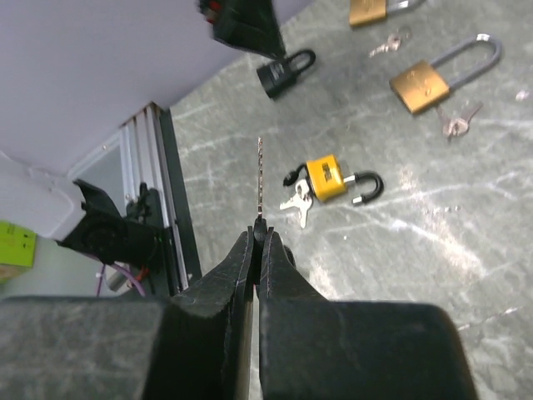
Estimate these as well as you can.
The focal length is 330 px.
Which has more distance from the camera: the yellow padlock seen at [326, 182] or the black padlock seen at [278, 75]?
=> black padlock
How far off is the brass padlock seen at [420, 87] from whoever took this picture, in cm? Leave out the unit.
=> 37.5
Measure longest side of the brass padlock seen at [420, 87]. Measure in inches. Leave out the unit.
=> 4.7
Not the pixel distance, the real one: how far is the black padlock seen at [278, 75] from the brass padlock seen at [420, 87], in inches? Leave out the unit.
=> 7.8
